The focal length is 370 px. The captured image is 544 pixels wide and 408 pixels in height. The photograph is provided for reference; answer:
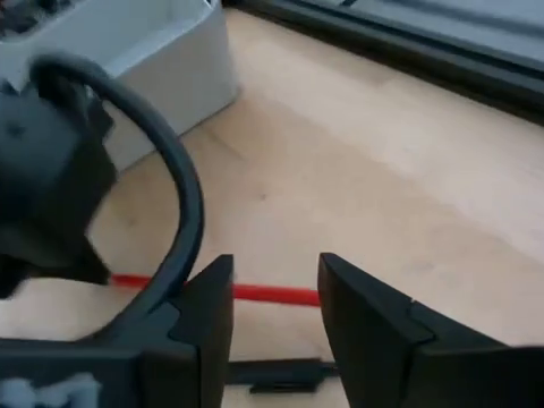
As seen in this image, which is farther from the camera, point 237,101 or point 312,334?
point 237,101

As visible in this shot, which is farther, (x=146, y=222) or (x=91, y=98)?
(x=146, y=222)

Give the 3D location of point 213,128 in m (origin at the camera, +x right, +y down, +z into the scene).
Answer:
(-0.044, -0.057, 0.273)

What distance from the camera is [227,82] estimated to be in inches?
10.79

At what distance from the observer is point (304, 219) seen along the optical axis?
0.205 meters

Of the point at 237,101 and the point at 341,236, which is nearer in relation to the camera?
the point at 341,236

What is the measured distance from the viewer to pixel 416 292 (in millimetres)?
166

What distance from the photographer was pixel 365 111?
0.774 feet

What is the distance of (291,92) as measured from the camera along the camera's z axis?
0.881 feet

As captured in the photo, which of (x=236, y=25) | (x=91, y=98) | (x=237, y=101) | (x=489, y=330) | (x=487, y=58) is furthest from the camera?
(x=236, y=25)

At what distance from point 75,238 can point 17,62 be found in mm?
280

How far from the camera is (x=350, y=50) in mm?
274

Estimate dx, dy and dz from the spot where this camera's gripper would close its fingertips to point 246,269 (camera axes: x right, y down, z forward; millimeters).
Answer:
(-15, 16, 88)

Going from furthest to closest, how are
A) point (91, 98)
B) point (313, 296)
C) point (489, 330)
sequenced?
point (313, 296) → point (489, 330) → point (91, 98)

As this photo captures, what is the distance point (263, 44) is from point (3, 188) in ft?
0.858

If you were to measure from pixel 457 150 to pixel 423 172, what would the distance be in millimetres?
22

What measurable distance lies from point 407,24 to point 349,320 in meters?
0.230

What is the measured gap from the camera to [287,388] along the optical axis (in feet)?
0.521

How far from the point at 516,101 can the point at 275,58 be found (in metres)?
0.170

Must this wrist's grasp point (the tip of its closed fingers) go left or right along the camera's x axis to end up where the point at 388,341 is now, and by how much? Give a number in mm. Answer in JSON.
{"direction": "right", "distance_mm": 20}

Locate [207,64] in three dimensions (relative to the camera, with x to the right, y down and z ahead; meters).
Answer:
(-0.046, -0.099, 0.255)

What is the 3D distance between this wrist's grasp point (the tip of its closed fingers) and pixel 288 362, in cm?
7.2

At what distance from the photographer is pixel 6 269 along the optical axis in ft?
0.480

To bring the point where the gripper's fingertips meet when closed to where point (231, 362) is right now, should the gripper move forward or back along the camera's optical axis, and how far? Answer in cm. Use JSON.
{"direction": "forward", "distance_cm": 5.9}

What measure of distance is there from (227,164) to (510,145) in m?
0.159

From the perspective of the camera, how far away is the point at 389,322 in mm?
66

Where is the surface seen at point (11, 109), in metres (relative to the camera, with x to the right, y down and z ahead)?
(-0.086, -0.031, 0.113)
